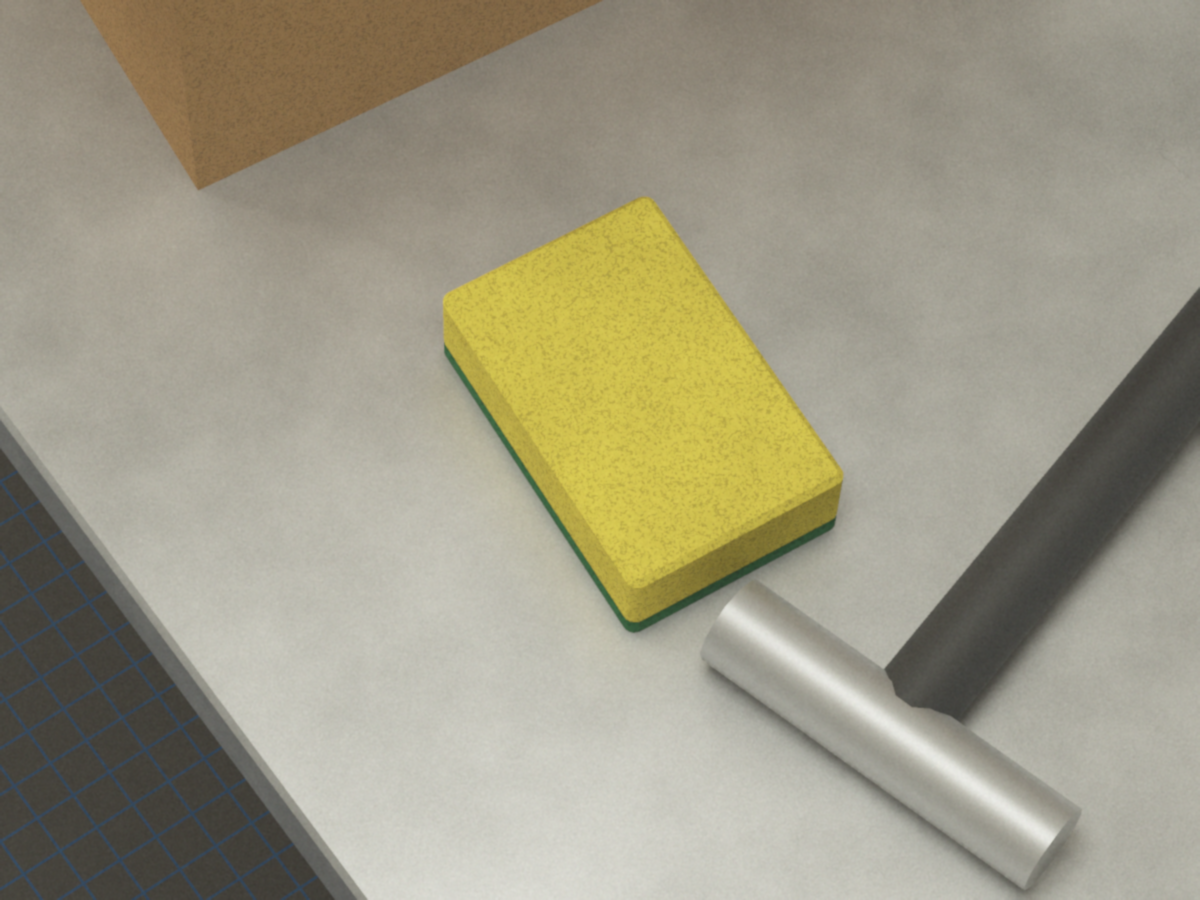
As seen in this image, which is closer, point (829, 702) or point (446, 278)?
point (829, 702)

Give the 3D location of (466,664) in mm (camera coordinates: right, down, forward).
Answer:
(-37, 60, 1086)

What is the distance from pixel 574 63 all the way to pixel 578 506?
169 millimetres

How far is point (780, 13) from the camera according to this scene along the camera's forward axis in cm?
119.1

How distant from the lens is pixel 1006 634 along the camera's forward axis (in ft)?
3.515

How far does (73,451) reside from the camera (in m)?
1.114

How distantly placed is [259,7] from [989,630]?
0.881 ft

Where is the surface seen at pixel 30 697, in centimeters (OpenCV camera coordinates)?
(-27.0, 11.7, 183.9)

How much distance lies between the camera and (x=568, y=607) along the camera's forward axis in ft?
3.593

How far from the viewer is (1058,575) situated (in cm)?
108.1

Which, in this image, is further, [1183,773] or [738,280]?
[738,280]

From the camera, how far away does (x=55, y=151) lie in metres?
1.161

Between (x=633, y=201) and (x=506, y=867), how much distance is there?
0.199 meters

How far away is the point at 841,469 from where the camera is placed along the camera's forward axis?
1.084m

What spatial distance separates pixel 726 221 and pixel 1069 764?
19.7 cm

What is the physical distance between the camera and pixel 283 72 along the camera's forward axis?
1128mm
